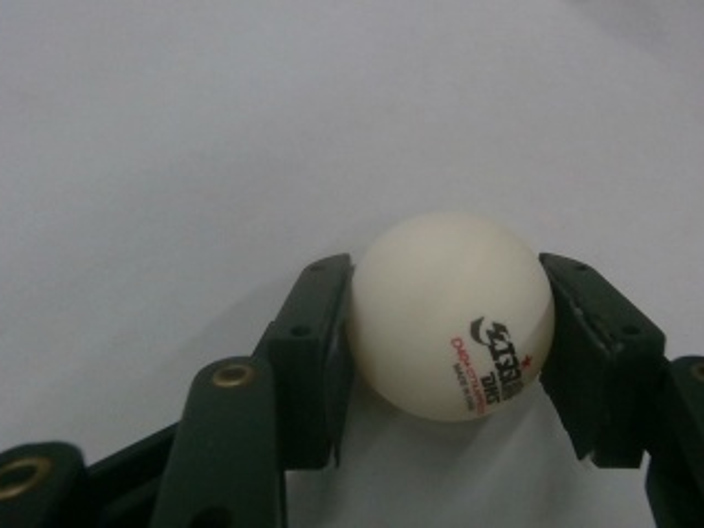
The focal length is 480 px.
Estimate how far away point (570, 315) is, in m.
0.081
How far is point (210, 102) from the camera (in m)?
0.142
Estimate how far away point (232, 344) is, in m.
0.107
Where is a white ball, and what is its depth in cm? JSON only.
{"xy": [449, 313], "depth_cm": 7.3}
